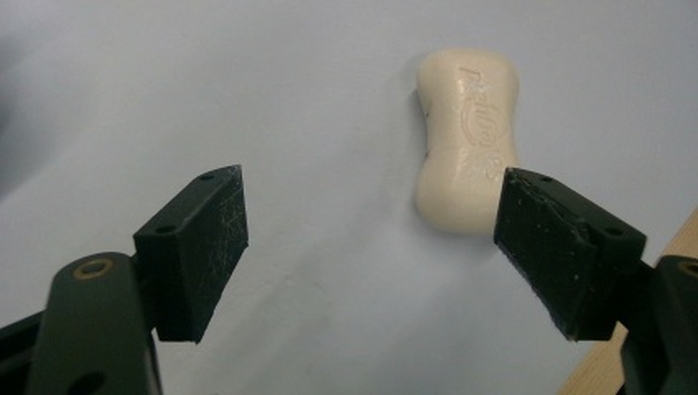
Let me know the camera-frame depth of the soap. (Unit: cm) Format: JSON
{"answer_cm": 16.4}
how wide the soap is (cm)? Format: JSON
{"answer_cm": 3.7}
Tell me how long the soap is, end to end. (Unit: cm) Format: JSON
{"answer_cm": 8.6}
